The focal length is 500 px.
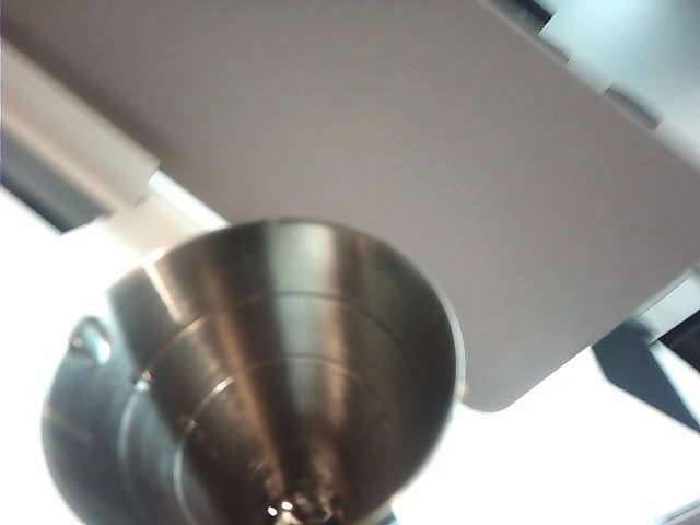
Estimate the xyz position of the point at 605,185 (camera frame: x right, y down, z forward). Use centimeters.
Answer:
(19.1, -5.8, 38.4)

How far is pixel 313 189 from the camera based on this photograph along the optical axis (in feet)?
1.526

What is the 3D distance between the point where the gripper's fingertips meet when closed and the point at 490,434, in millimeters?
503

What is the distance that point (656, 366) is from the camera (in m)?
1.016

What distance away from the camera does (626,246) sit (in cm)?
39.8

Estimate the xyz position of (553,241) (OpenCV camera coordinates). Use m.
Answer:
(0.164, -0.016, 0.413)

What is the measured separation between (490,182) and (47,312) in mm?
353

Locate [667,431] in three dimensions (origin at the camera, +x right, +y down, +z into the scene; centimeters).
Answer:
(51.0, 27.9, 81.7)

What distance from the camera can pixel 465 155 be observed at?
0.408 meters

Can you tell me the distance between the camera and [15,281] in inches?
14.42

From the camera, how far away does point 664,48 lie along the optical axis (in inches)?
43.78

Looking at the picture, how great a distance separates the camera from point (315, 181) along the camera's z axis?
46.1 cm

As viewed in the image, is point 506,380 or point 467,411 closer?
point 506,380

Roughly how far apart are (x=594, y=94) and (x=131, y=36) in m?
0.403

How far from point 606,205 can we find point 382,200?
18.1 centimetres

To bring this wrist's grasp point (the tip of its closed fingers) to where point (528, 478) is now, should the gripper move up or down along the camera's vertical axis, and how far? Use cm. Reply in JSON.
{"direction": "down", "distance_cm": 19.3}

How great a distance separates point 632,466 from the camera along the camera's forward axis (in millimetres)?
670

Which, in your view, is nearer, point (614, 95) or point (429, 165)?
point (614, 95)

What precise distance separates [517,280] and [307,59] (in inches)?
10.29

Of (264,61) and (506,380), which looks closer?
(264,61)

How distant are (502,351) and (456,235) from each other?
124mm

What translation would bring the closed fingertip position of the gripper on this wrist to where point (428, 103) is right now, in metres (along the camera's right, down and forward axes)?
(0.067, -0.164, 0.305)

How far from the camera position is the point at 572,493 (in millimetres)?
552

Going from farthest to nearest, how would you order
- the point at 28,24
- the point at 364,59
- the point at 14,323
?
the point at 28,24 → the point at 364,59 → the point at 14,323

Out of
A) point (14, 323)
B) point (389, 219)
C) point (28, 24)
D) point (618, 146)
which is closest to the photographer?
point (14, 323)

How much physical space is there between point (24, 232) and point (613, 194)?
465 mm

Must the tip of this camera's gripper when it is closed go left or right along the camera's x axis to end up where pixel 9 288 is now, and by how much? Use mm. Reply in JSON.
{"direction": "left", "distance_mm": 241}
